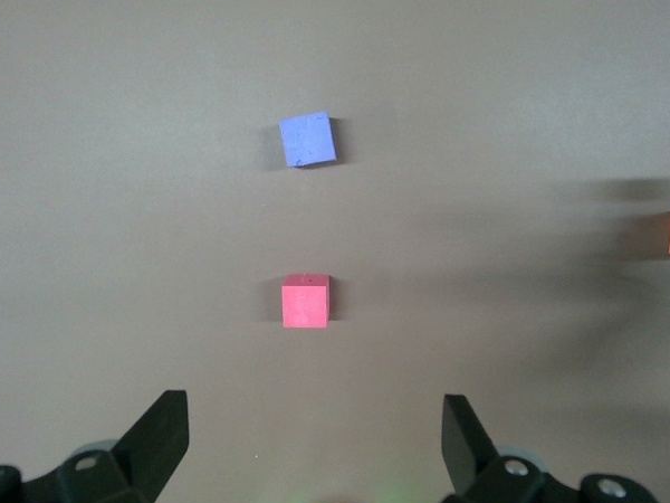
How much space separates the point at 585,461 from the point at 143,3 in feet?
3.06

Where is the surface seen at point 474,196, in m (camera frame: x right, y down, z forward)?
(0.195, -0.078, 0.604)

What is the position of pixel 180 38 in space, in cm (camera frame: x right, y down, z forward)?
(-20.6, -28.4, 58.0)

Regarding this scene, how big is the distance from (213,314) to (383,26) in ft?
1.54

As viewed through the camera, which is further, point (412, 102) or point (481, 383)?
point (481, 383)

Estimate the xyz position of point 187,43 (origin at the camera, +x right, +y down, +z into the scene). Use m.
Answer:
(-0.198, -0.279, 0.581)

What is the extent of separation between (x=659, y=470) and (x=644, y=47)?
0.63m

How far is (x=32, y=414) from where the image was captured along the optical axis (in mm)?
695

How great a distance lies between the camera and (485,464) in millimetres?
113

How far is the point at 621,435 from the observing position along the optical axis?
2.173 feet

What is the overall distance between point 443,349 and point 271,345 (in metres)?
0.26

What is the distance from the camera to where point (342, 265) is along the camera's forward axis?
630mm

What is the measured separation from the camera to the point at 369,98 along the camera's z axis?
585mm

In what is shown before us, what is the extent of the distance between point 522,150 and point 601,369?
1.164ft

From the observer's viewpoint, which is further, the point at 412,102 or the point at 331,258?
the point at 331,258

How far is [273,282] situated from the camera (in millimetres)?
638

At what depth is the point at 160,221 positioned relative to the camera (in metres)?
0.63

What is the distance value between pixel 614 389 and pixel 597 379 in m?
0.03

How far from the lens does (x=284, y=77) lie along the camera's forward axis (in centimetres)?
58.4

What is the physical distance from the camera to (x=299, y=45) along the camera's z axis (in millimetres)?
576
